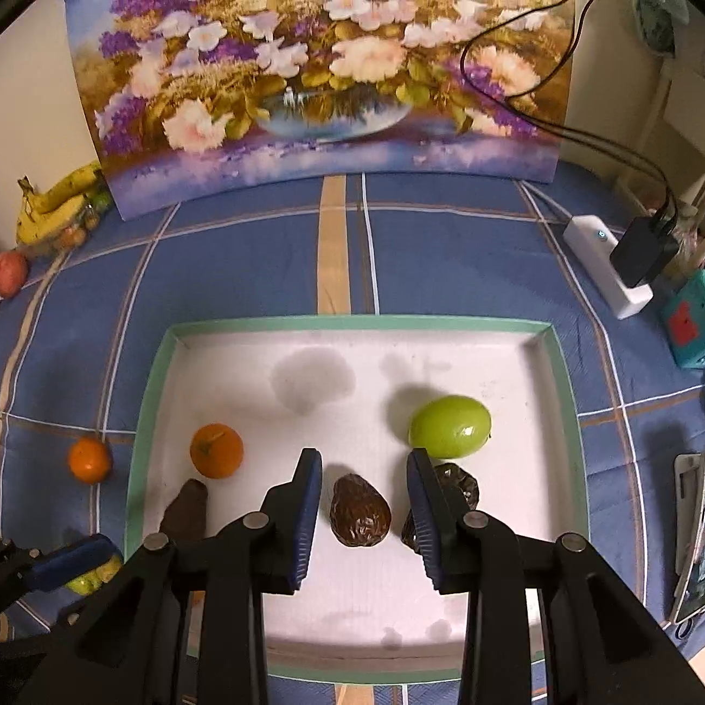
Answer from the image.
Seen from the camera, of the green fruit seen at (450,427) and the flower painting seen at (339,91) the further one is the flower painting.
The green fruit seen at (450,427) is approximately 5 cm in width.
